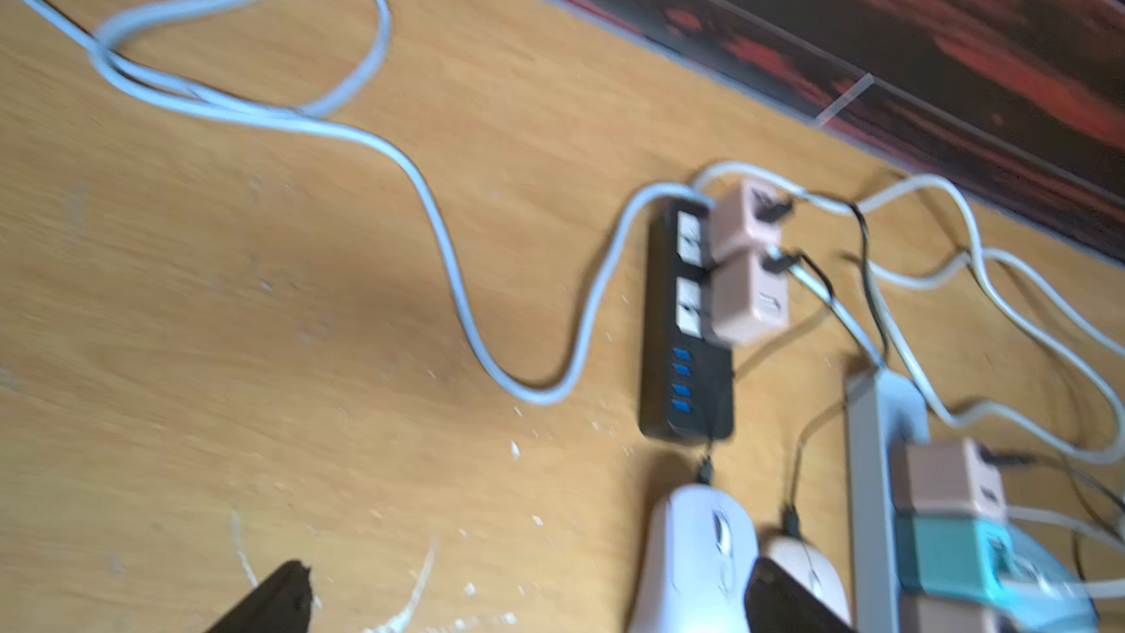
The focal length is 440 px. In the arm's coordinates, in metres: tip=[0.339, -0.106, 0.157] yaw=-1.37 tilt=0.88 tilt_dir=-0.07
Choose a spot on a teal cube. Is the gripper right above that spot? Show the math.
Teal cube: pixel (943, 557)
Going straight down, the gripper lands at: (428, 539)
Gap right in the picture ≈ 0.280 m
Gap up in the picture ≈ -0.010 m
Picture right, in the arm's axes = (cos(yaw), sin(yaw)) = (cos(-1.37), sin(-1.37)) = (0.199, -0.980)
Picture up, in the arm's axes = (-sin(yaw), cos(yaw)) = (0.980, 0.199)
Move = gap right × picture right + gap up × picture up = 0.280 × (0.199, -0.980) + (-0.010) × (0.980, 0.199) = (0.046, -0.276) m
Goal = tip + move = (0.339, -0.106) + (0.046, -0.276) = (0.385, -0.382) m
Length of the move = √(0.046² + (-0.276)²) = 0.280 m
Lined up (within 0.02 m)? 0.280 ≥ 0.02, so no
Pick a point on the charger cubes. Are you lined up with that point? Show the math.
Charger cubes: pixel (748, 299)
Going straight down, the gripper lands at: (428, 539)
Gap right in the picture ≈ 0.160 m
Gap up in the picture ≈ 0.118 m
Picture right, in the arm's axes = (cos(yaw), sin(yaw)) = (cos(-1.37), sin(-1.37)) = (0.199, -0.980)
Picture up, in the arm's axes = (-sin(yaw), cos(yaw)) = (0.980, 0.199)
Move = gap right × picture right + gap up × picture up = 0.160 × (0.199, -0.980) + 0.118 × (0.980, 0.199) = (0.147, -0.133) m
Goal = tip + move = (0.339, -0.106) + (0.147, -0.133) = (0.486, -0.239) m
Length of the move = √(0.147² + (-0.133)²) = 0.198 m
Lined up (within 0.02 m)? 0.198 ≥ 0.02, so no
